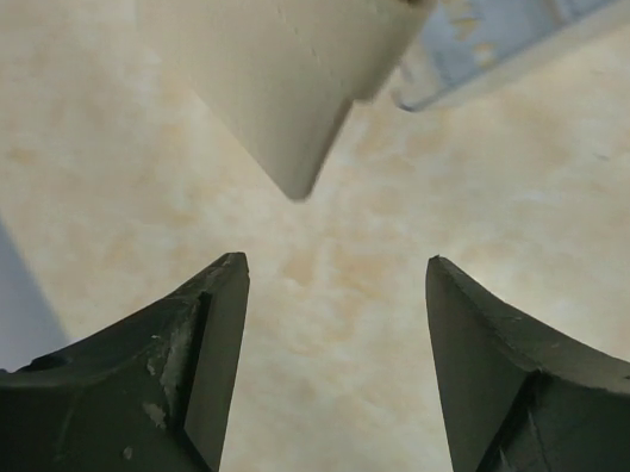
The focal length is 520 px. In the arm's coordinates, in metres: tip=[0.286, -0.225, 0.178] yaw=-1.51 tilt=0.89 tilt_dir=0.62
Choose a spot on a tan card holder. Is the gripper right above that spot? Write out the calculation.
Tan card holder: pixel (287, 1)
Spot straight below the gripper: (492, 201)
Offset right in the picture ≈ 0.017 m (measured in the arm's xy plane; from this camera angle, the point appears left of the landing spot)
Offset up in the picture ≈ 0.064 m
Picture right, in the arm's axes = (cos(yaw), sin(yaw)) = (cos(-1.51), sin(-1.51)) = (0.061, -0.998)
Picture up, in the arm's axes = (-sin(yaw), cos(yaw)) = (0.998, 0.061)
Move = offset right · picture right + offset up · picture up = 0.017 · (0.061, -0.998) + 0.064 · (0.998, 0.061) = (0.065, -0.013) m
Target = tip + move = (0.286, -0.225) + (0.065, -0.013) = (0.351, -0.238) m
Distance to move = √(0.065² + (-0.013)²) = 0.066 m
Lined up (within 0.02 m)? 0.066 ≥ 0.02, so no
